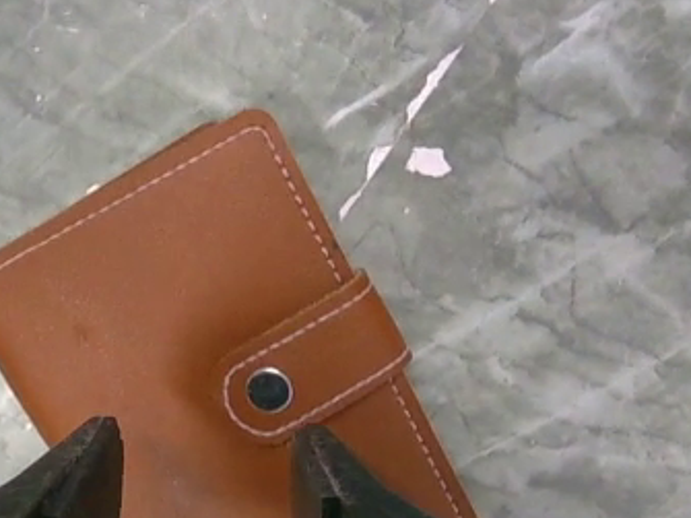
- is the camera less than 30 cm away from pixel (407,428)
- yes
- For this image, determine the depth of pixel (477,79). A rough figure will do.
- 18 cm
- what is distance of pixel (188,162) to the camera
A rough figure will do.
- 16 cm
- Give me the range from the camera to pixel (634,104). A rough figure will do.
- 18 cm
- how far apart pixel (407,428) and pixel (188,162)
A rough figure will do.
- 7 cm
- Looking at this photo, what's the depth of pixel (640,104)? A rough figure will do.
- 18 cm
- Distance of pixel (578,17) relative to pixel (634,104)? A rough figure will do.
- 2 cm
